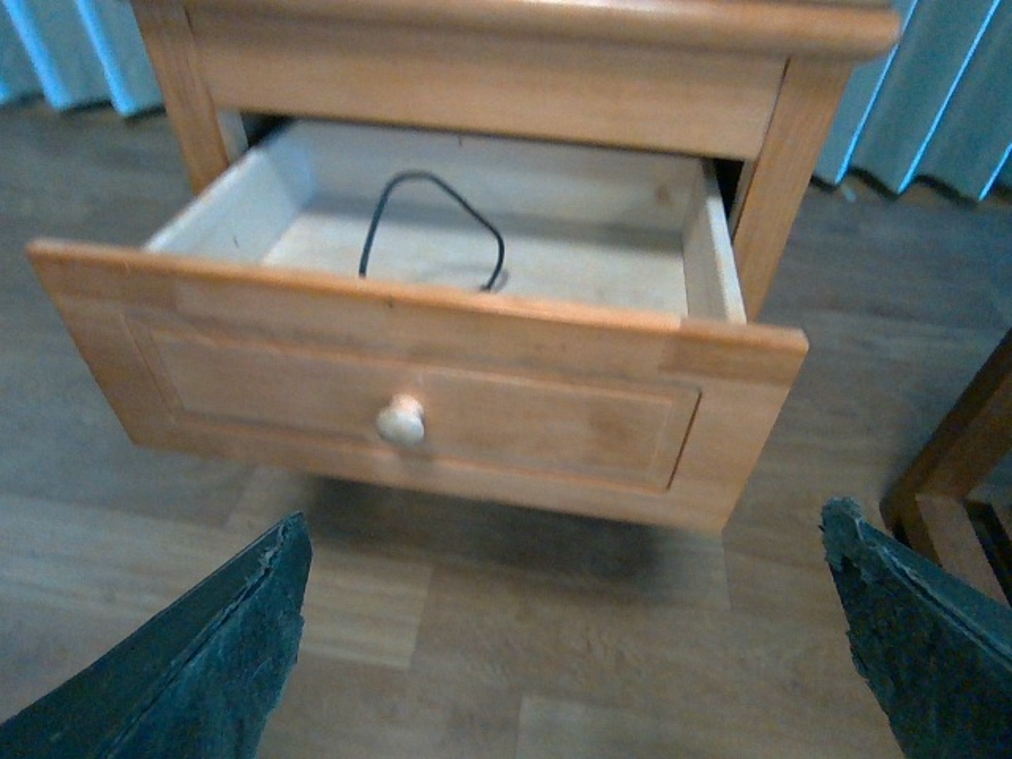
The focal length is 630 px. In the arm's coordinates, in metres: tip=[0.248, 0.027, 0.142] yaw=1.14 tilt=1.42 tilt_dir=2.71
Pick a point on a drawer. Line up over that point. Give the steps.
Drawer: pixel (429, 372)
Where the gripper would land: below the picture
Gap right in the picture ≈ -0.044 m
Gap up in the picture ≈ 0.184 m
Picture right, in the arm's axes = (cos(yaw), sin(yaw)) = (cos(1.14), sin(1.14)) = (0.418, 0.909)
Picture up, in the arm's axes = (-sin(yaw), cos(yaw)) = (-0.909, 0.418)
Move = gap right · picture right + gap up · picture up = -0.044 · (0.418, 0.909) + 0.184 · (-0.909, 0.418) = (-0.186, 0.037) m
Target = tip + move = (0.248, 0.027) + (-0.186, 0.037) = (0.062, 0.064) m
Length of the move = √((-0.186)² + 0.037²) = 0.190 m
Lined up before moving (within 0.02 m)? 0.190 ≥ 0.02, so no
